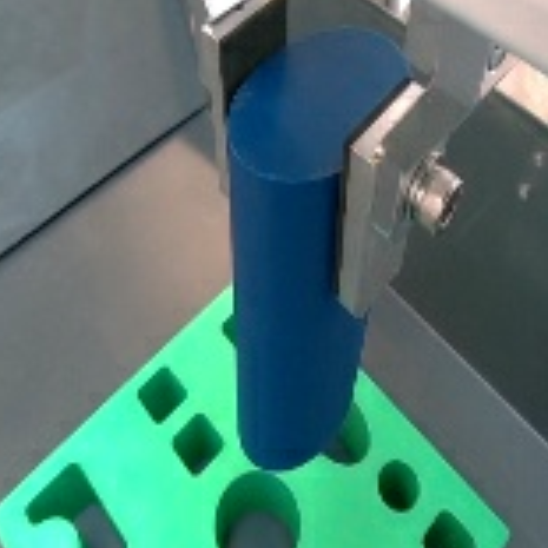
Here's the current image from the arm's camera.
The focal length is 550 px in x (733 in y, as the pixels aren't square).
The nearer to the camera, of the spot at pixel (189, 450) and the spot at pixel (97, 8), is the spot at pixel (189, 450).
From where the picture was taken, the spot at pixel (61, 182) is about 52.0 cm away.
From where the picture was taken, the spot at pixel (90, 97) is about 53.5 cm away.
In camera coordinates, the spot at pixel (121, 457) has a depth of 35.0 cm.
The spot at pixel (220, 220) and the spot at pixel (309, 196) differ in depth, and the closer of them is the spot at pixel (309, 196).
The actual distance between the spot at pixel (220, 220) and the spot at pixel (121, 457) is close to 21.7 cm.
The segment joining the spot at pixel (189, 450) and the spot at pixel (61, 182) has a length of 25.1 cm.
